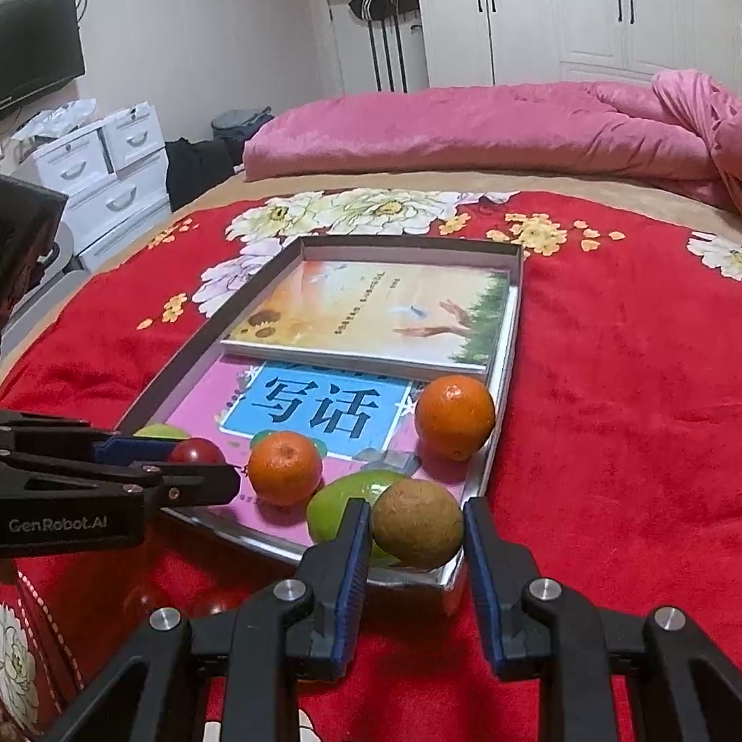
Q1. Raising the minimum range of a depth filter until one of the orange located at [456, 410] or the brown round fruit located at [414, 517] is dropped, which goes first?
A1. The brown round fruit

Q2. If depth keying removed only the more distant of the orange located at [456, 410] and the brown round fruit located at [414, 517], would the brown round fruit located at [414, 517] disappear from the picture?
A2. No

